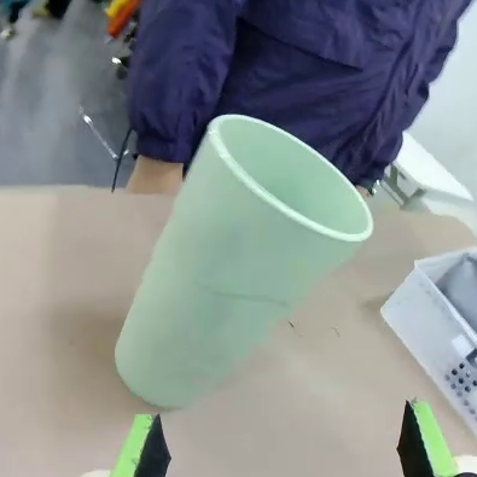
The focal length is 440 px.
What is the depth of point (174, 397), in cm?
25.6
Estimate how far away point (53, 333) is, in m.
0.25
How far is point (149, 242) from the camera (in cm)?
35.8
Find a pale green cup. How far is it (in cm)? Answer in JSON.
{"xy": [267, 217], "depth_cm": 16.1}
